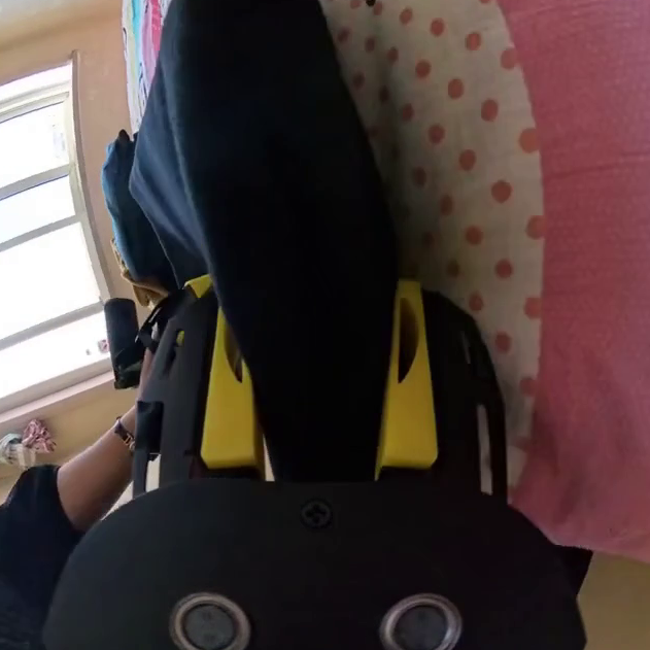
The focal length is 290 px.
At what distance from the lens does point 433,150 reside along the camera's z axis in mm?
100

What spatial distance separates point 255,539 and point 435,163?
133 millimetres

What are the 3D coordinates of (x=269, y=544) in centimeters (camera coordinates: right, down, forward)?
(-1.0, 4.0, 4.3)

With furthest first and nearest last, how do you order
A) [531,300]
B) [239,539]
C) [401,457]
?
[531,300], [401,457], [239,539]

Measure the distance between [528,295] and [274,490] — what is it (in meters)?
0.110

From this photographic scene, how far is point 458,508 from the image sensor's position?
1.94 inches

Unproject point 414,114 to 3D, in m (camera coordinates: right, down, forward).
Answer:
(0.039, -0.087, 0.097)

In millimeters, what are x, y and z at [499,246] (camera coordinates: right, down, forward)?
(70, -29, 99)

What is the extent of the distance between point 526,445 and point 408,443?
0.099 m

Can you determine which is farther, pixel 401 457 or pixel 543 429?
pixel 543 429

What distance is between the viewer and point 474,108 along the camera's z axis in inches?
3.11

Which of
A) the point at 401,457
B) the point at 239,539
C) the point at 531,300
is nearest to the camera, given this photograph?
the point at 239,539

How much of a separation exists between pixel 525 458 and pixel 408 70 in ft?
0.619

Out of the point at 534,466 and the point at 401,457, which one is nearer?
the point at 401,457

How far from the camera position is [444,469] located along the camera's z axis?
0.205ft

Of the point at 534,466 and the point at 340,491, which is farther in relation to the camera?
the point at 534,466

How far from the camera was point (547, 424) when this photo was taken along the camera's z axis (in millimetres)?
104

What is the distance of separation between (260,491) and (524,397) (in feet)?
0.392

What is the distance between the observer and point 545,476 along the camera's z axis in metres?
0.109

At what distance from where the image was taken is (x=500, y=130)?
0.077m

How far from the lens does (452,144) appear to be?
0.306 feet

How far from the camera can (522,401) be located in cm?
11.3
